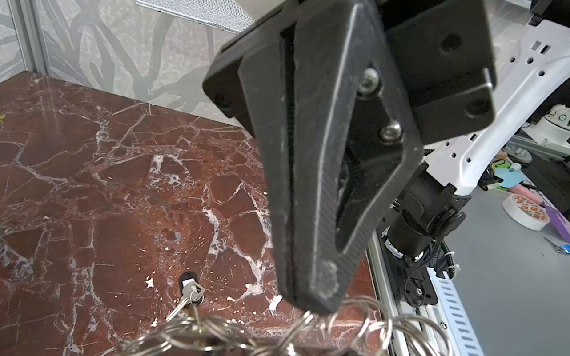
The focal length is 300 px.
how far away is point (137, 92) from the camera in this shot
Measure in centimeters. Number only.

71.1

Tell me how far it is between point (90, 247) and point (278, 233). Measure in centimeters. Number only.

38.7

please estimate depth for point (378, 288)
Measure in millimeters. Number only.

456

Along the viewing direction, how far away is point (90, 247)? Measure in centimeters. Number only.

37.2

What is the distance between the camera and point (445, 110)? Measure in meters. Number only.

0.113

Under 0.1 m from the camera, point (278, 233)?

yes

